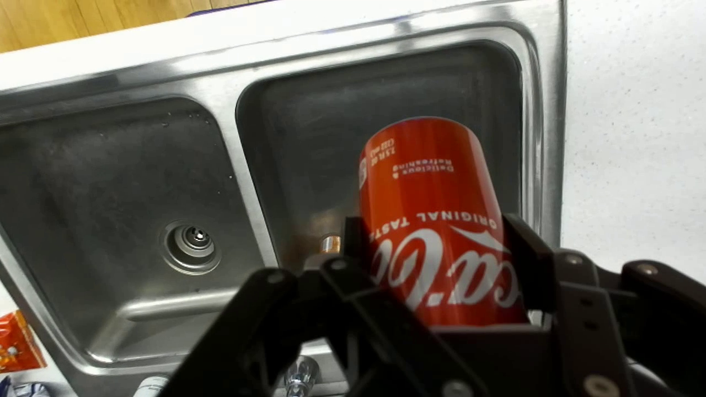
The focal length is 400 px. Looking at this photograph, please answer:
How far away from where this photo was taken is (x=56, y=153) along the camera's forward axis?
26.05 inches

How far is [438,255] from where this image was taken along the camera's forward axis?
12.9 cm

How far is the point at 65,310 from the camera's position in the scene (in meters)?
0.689

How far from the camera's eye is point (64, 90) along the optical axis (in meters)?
0.483

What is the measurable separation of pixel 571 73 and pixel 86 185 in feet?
2.477

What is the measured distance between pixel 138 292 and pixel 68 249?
147 millimetres

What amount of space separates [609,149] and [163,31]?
55.4 centimetres

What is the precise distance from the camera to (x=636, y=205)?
21.50 inches

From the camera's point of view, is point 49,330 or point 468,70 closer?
point 468,70

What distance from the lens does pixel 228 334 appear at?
0.307 ft

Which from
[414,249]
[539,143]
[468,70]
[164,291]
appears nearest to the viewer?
[414,249]

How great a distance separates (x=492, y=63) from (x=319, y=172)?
0.303 metres

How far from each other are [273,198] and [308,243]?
133 millimetres

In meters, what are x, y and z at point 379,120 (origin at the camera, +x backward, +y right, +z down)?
(-0.624, 0.036, -0.121)

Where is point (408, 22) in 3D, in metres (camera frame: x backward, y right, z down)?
(-0.447, 0.058, -0.195)

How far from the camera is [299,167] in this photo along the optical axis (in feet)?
2.149

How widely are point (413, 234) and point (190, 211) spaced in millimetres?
655

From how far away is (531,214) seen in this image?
1.826 feet

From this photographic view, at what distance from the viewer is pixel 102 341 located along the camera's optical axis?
29.11 inches

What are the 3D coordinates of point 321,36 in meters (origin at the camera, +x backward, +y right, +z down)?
(-0.452, -0.038, -0.182)

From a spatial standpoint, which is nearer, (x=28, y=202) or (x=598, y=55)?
(x=598, y=55)

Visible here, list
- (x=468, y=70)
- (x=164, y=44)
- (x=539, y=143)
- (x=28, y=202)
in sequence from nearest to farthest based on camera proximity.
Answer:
(x=164, y=44) → (x=539, y=143) → (x=468, y=70) → (x=28, y=202)
